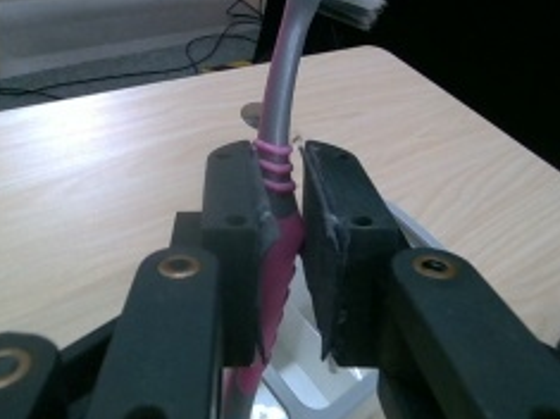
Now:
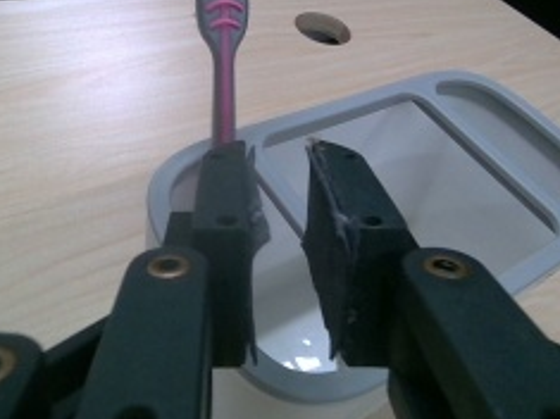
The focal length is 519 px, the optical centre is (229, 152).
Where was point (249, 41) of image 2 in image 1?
[201, 137]
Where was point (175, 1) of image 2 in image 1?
[132, 102]
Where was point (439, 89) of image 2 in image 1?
hidden
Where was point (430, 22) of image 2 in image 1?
[358, 102]
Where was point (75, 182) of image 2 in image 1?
[60, 285]
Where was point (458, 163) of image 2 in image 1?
hidden
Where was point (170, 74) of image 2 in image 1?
[135, 175]
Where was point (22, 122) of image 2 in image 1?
[10, 233]
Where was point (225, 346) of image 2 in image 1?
on the gripper
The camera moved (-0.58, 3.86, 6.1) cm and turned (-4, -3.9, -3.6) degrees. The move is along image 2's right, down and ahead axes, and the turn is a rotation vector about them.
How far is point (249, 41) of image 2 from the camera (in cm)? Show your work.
In image 1: (201, 137)
Lens distortion: small
Corrected for the turn = (201, 137) rotated by (4, 3.9, 3.6) degrees = (238, 100)
Parallax in y = 100 - 41 = 59 px
Pixels from centre = 100 - 152 = -52 px
Depth = (focal length * move down - pixels from centre * move ahead) / parallax = (519 * 3.86 - (-52) * 6.1) / 59 = (2003.34 - (-317.2)) / 59 = 2320.54 / 59 = 39.3 cm
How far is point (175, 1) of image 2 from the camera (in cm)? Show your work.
In image 1: (132, 102)
Lens distortion: small
Corrected for the turn = (132, 102) rotated by (4, 3.9, 3.6) degrees = (172, 61)
Parallax in y = 61 - 1 = 60 px
Pixels from centre = 61 - 152 = -91 px
Depth = (focal length * move down - pixels from centre * move ahead) / parallax = (519 * 3.86 - (-91) * 6.1) / 60 = (2003.34 - (-555.1)) / 60 = 2558.44 / 60 = 42.6 cm
